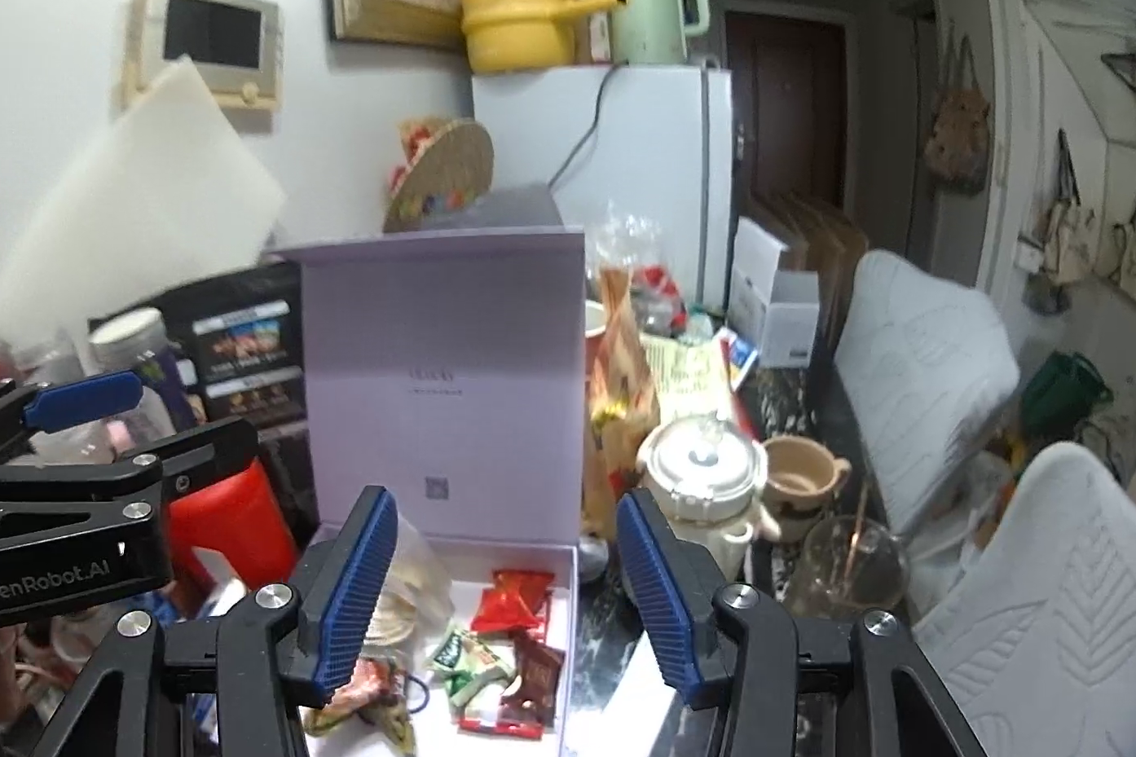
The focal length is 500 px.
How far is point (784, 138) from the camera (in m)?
2.96
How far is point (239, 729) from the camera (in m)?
0.05
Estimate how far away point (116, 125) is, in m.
0.34
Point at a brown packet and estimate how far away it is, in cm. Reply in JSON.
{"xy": [623, 416], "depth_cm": 33.6}
